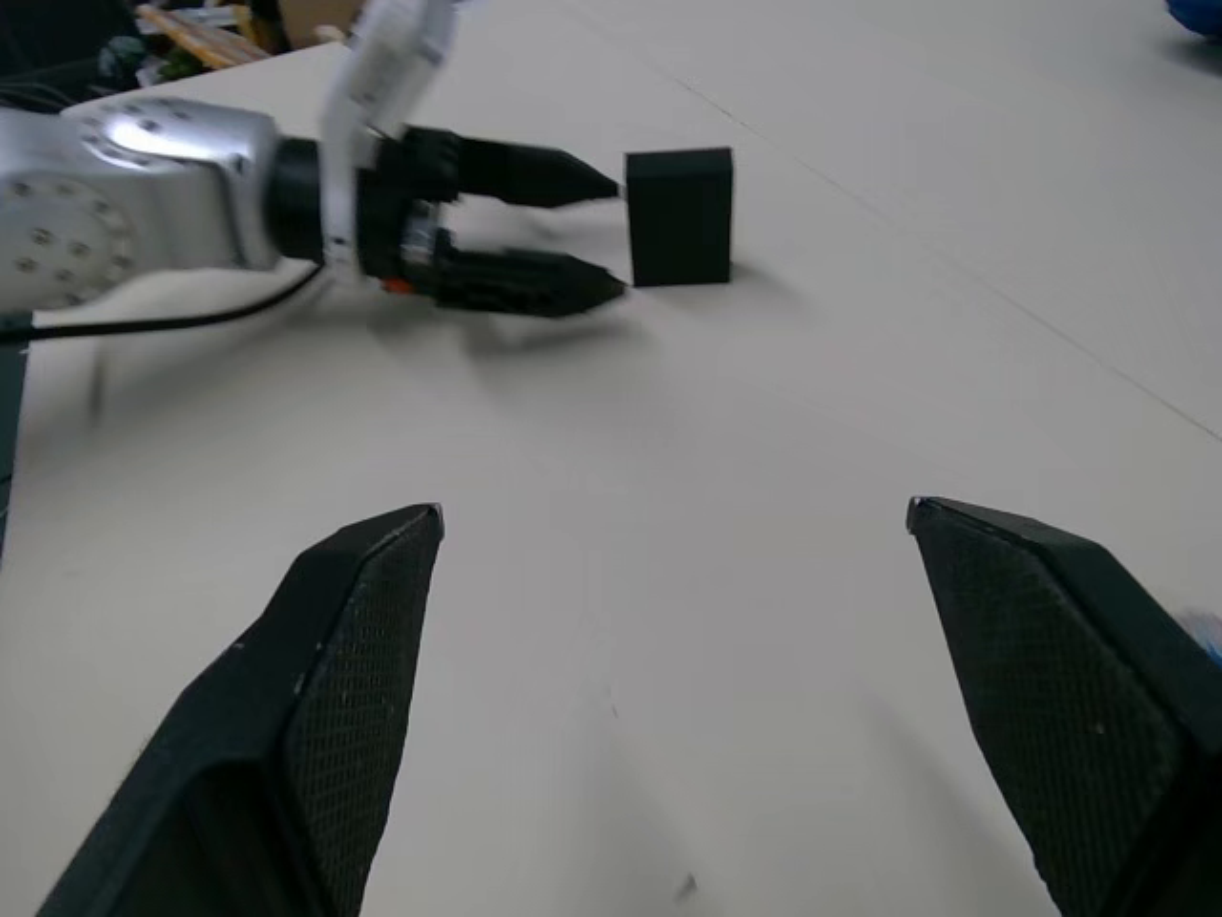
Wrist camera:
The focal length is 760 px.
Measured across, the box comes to 1.7 inches.
